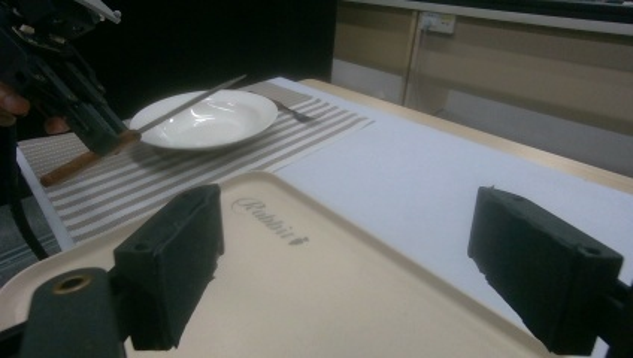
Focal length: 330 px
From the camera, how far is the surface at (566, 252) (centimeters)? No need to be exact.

About 7 cm.

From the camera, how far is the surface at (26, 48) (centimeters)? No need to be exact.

About 24 cm.

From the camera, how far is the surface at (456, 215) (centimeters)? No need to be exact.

About 35 cm.

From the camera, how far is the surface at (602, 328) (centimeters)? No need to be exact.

About 7 cm.

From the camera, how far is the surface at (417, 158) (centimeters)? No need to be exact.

About 45 cm.

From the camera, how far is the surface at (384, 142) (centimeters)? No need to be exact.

About 48 cm.

